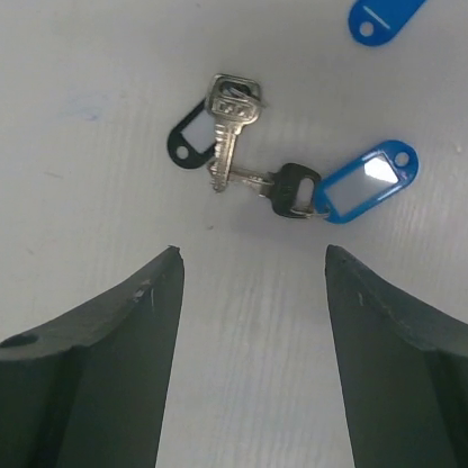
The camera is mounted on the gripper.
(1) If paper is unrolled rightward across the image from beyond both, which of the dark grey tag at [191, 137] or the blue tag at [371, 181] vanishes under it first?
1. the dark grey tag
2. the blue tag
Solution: 1.
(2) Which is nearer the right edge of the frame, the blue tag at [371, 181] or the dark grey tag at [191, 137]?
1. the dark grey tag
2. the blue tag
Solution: 2.
